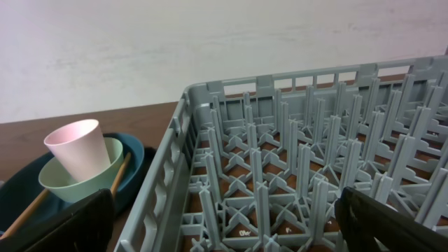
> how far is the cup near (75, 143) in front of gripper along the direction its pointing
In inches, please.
Counting only the direction the gripper points, the cup near (75, 143) is ahead of the jaw tips by 8 inches.
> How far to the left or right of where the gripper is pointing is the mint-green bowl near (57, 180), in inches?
To line the gripper up with the mint-green bowl near (57, 180), it needs to move 10 inches left.
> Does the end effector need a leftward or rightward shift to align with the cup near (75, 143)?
Relative to the gripper, the cup near (75, 143) is on the left.
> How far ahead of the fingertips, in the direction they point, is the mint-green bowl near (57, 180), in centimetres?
Moving straight along its axis, the tool tip reaches the level of the mint-green bowl near (57, 180) after 20 centimetres.
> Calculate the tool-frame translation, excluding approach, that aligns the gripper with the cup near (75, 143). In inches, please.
Aligning the claw with the cup near (75, 143) in the end effector's frame takes 8 inches left and 3 inches down.
